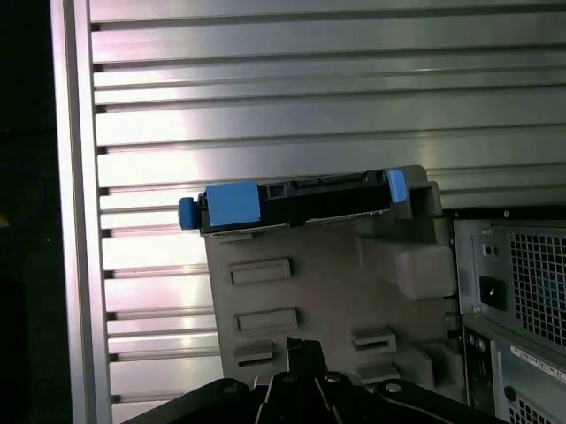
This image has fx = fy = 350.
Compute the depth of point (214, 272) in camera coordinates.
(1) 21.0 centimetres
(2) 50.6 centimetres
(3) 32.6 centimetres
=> (3)
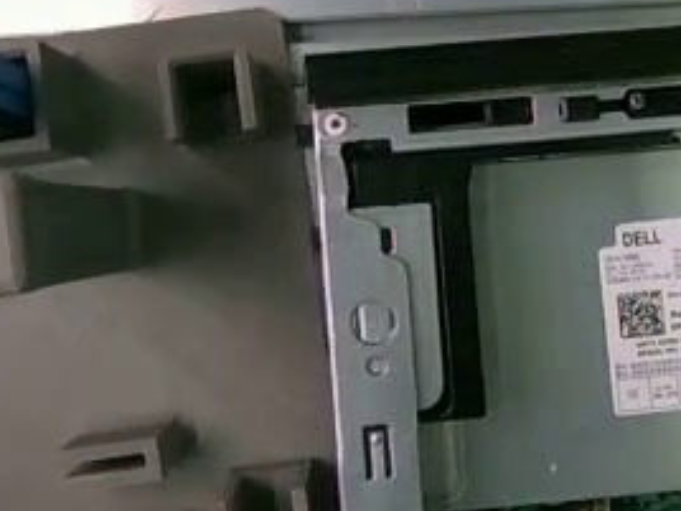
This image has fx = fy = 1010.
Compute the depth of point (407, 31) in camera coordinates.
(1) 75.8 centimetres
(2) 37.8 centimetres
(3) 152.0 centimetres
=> (2)
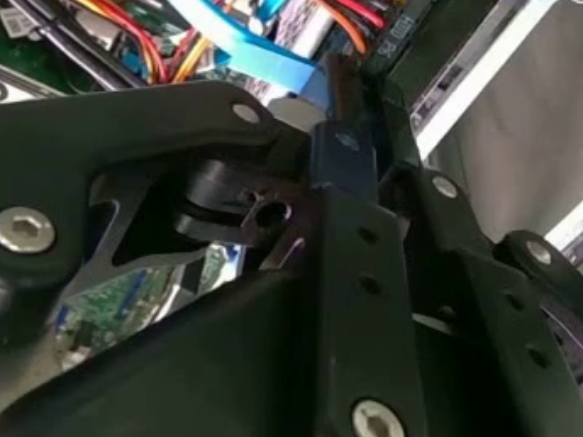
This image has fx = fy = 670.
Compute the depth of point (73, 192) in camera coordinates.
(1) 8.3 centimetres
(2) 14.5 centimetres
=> (1)
